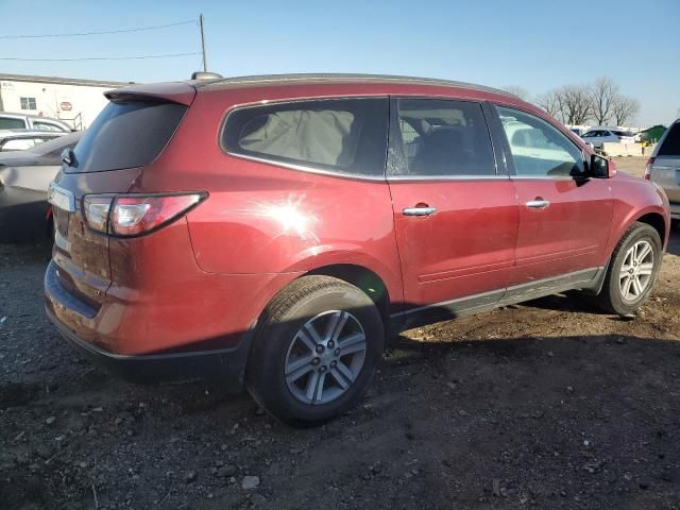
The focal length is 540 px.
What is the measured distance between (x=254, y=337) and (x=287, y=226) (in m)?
0.57

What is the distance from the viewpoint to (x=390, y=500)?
232 centimetres

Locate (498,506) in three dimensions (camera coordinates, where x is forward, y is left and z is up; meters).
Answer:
(2.28, -0.67, -1.06)

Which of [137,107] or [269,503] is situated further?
[137,107]

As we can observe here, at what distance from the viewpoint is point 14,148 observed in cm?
920

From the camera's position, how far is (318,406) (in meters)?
2.84

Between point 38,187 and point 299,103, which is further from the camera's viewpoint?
point 38,187

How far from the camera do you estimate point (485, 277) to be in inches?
137

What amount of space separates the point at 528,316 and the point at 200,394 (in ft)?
9.07

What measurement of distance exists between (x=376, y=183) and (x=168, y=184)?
1.10 m

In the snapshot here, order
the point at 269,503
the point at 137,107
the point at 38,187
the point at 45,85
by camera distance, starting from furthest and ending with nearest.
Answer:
the point at 45,85, the point at 38,187, the point at 137,107, the point at 269,503

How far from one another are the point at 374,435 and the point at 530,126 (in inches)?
97.6

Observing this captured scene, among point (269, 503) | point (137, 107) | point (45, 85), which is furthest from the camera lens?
point (45, 85)

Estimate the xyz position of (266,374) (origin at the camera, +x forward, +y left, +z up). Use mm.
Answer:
(2631, 360, -583)

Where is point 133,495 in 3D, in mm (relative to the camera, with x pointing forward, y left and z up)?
(2365, 906, -1055)

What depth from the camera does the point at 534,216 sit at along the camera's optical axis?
363cm

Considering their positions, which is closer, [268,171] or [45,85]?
[268,171]

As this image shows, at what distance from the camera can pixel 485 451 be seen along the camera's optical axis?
267cm

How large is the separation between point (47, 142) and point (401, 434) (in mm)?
5902

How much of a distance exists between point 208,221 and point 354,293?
876 mm

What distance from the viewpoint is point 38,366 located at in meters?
3.54

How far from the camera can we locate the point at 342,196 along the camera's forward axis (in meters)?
2.76

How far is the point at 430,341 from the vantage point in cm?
397
